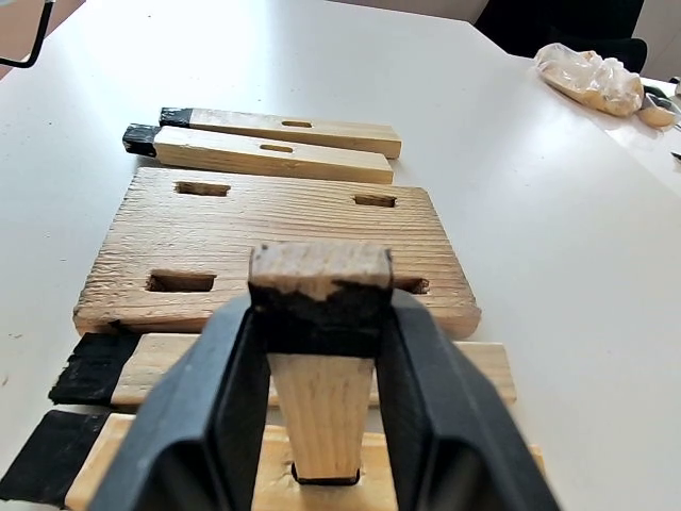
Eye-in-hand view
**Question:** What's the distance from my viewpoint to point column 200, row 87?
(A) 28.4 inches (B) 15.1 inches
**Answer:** (B) 15.1 inches

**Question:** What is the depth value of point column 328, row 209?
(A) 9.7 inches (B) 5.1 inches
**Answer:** (A) 9.7 inches

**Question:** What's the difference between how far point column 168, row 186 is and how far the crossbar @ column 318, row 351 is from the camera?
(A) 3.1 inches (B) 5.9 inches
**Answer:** (B) 5.9 inches

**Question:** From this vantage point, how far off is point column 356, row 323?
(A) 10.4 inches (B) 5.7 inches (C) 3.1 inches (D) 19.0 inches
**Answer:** (C) 3.1 inches

